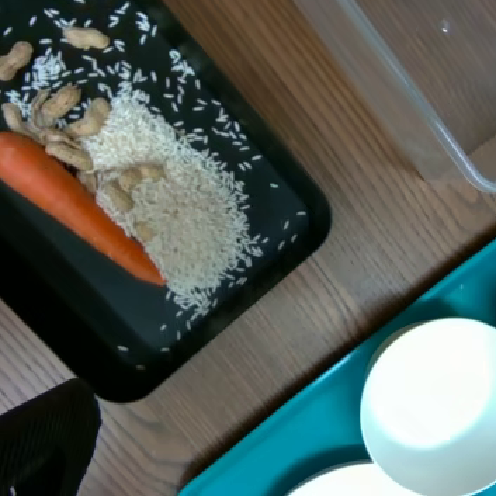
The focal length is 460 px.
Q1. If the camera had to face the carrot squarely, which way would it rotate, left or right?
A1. Left.

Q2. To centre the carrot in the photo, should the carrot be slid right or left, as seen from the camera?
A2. Right.

